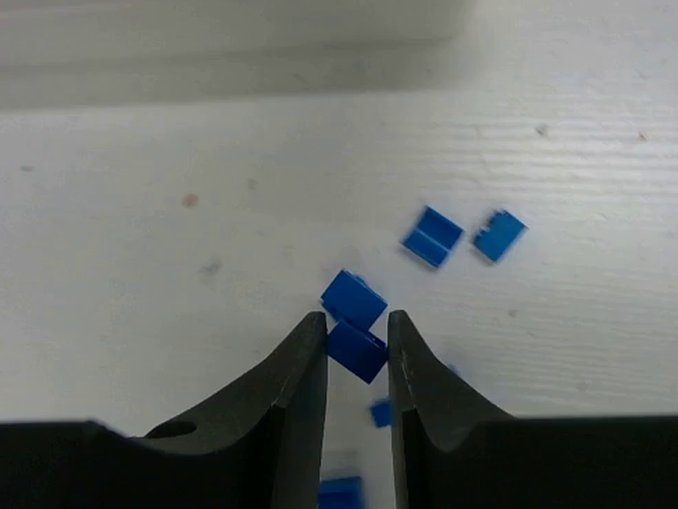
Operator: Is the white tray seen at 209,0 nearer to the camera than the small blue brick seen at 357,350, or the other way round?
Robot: The white tray is closest.
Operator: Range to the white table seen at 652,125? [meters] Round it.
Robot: Roughly 0.18 m from the viewpoint.
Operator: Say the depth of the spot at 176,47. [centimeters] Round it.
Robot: About 20 cm.
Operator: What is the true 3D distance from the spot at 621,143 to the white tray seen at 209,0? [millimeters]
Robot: 139 mm
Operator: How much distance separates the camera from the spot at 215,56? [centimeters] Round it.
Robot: It's roughly 21 cm from the lens.
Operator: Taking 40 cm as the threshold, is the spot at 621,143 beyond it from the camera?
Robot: no
